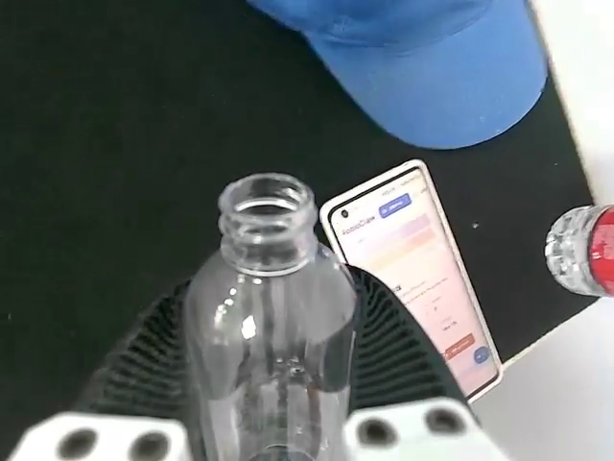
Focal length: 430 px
For this photo, is the phone at x=413, y=269 or the surface at x=400, y=337 closer to the camera? Answer in a sentence. -> The surface at x=400, y=337 is closer to the camera.
What's the length of the vector from the surface at x=400, y=337 to the surface at x=116, y=321? I need it in metres. Answer in a sentence. -> It's about 0.170 m.
The surface at x=321, y=155: less than 0.5 m from camera? -> Yes.
Which is closest to the camera between the surface at x=298, y=27 and the blue cap at x=432, y=58? Tell me briefly. -> Going with the surface at x=298, y=27.
From this vantage point, how far off is the surface at x=98, y=325? I need it in metres. Answer in a sentence. -> Its depth is about 0.220 m.
how about the surface at x=116, y=321, is it farther than 0.16 m from the camera -> Yes.
